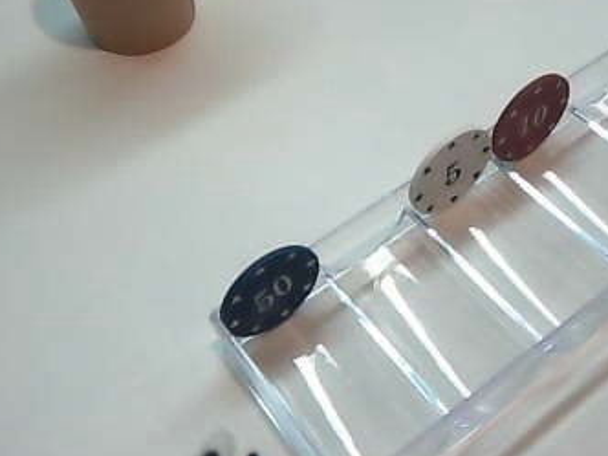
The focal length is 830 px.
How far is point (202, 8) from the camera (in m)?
0.406
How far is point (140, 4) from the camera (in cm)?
36.2
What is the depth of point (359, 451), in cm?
26.4
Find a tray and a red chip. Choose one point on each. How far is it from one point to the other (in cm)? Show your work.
Tray: pixel (445, 326), depth ≈ 28.8 cm
Red chip: pixel (532, 116), depth ≈ 31.3 cm
Offset across the image ≈ 8.3 cm
Depth offset = 31.3 - 28.8 = 2.5 cm
Total distance = √(offset across the image² + depth offset²) = √(8.3² + 2.5²) = 8.7 cm
